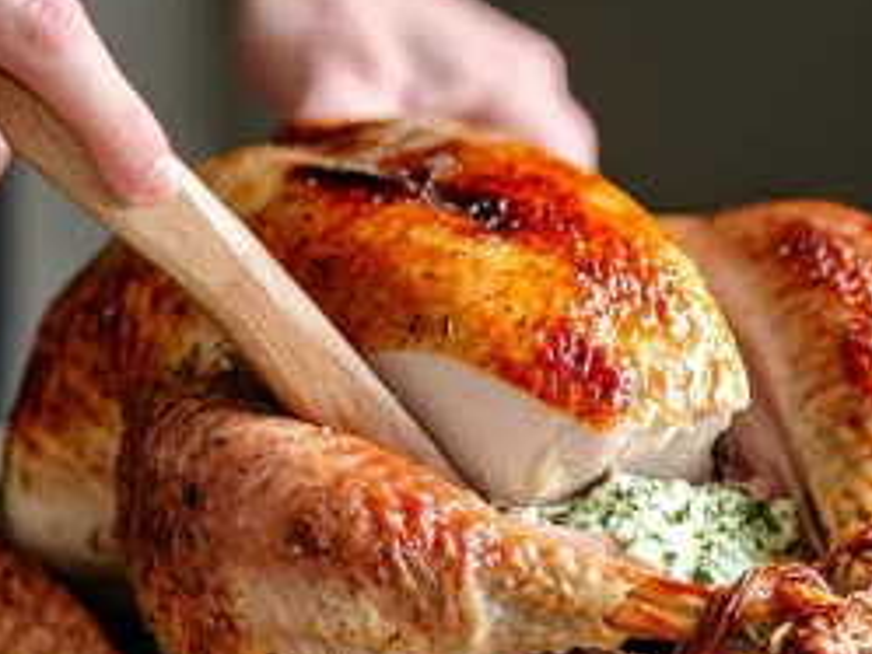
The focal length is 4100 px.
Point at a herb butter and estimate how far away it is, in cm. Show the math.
Location: (684, 526)
Endpoints: (537, 508), (800, 543)
Size in the image = sqrt((800 - 537)**2 + (543 - 508)**2) = 265 px
True size ~ 8.4 cm
Distance = focal length * true size / size in the image = 4100 * 8.4 / 265 = 130.0 cm
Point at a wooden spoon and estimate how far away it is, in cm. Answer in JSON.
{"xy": [211, 274], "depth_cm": 130.9}
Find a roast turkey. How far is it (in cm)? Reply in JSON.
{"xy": [530, 417], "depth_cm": 129.3}
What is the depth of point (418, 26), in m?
1.659
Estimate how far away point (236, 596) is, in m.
1.264
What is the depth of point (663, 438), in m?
1.311
